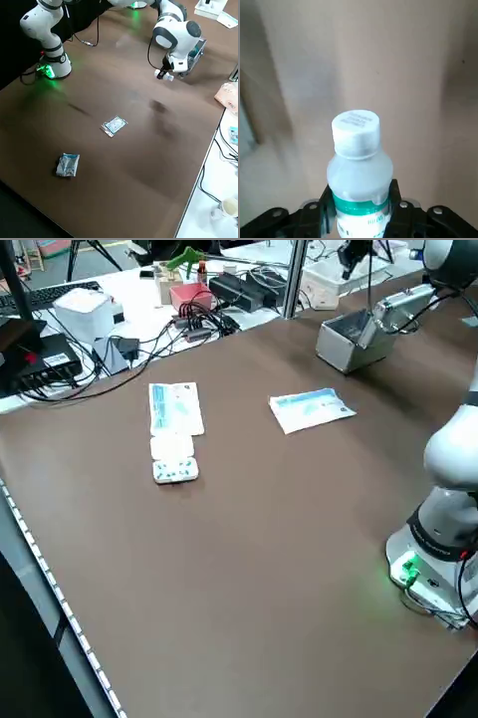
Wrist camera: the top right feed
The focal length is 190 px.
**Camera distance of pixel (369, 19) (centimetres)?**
21.8 centimetres.

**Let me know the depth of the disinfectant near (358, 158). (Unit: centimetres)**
11.1 centimetres.

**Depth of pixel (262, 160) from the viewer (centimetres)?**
36.9 centimetres.

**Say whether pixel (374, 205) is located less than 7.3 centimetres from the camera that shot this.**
Nope.

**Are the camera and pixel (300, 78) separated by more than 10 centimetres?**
Yep.

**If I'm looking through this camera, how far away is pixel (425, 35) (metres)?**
0.209 metres.

